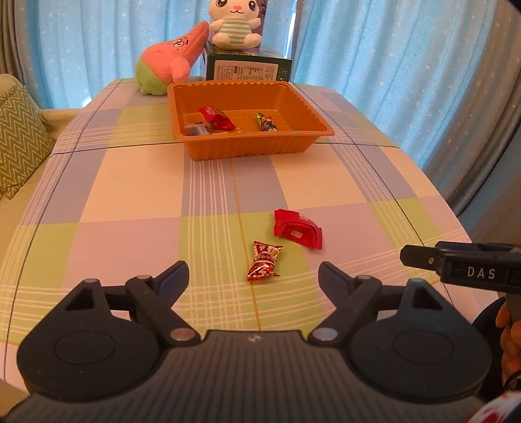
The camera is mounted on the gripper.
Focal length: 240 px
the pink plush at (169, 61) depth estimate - 48.5 centimeters
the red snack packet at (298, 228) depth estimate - 28.8 centimeters
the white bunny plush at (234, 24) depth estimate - 43.6 centimeters
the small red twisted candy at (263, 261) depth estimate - 25.5 centimeters
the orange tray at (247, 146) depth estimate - 37.8 centimeters
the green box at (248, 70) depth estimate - 49.9 centimeters
